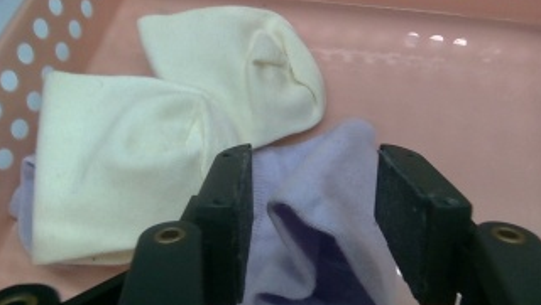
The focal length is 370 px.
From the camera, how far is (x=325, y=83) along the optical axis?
19.1cm

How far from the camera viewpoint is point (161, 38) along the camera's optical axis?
0.593 ft

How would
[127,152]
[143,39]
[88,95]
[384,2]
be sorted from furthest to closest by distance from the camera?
[384,2]
[143,39]
[88,95]
[127,152]

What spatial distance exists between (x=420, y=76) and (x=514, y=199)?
7.5cm

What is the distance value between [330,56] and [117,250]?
0.458 ft

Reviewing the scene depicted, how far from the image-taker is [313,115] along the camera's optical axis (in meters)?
0.174

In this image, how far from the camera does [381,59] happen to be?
195 millimetres

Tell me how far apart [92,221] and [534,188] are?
186 millimetres

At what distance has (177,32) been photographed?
18.2 centimetres

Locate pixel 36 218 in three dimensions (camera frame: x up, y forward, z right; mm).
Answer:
(-25, 139, -87)

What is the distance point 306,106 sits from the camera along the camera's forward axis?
17.3 cm

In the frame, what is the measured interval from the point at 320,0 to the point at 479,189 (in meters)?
0.135

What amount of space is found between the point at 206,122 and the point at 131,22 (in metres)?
0.110

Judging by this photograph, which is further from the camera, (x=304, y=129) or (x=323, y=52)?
(x=323, y=52)

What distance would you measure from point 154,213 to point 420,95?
0.138m

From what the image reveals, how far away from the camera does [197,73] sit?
172 millimetres

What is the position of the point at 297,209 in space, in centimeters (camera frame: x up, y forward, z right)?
(-1.5, 9.7, 0.7)

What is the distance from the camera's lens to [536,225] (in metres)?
0.152

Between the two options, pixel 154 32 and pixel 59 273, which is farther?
pixel 154 32

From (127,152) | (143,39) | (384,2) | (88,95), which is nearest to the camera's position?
(127,152)

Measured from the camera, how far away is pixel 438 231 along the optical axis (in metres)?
0.069

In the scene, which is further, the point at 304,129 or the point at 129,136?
the point at 304,129

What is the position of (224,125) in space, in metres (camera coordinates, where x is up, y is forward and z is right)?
(0.011, 0.157, -0.019)
